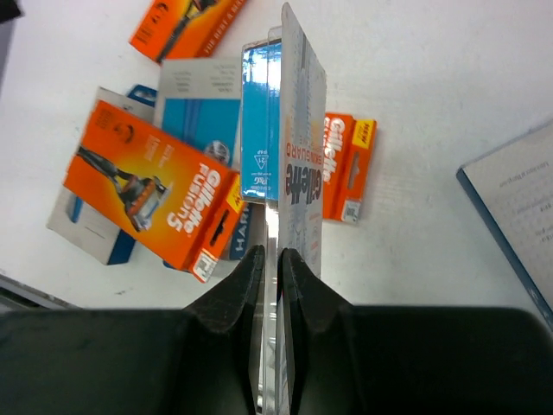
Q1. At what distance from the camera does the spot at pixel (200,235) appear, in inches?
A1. about 11.6 inches

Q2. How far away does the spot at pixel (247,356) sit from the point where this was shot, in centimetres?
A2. about 7.0 centimetres

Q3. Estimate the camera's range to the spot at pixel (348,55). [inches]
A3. about 13.5 inches

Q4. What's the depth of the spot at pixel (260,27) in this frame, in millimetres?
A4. about 381 millimetres

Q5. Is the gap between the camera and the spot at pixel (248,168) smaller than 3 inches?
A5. no

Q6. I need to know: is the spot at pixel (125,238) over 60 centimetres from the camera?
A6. no

